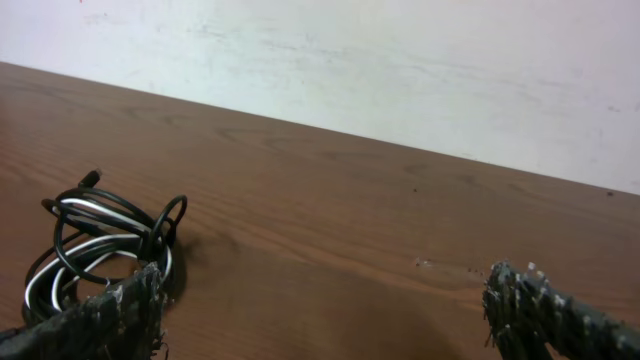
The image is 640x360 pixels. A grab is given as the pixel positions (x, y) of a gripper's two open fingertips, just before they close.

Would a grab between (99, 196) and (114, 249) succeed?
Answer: Yes

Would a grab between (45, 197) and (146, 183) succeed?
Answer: No

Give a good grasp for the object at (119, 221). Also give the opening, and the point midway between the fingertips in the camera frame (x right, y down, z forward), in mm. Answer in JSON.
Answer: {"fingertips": [[39, 230], [153, 207]], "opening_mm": 81, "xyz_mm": [-182, 33, 271]}

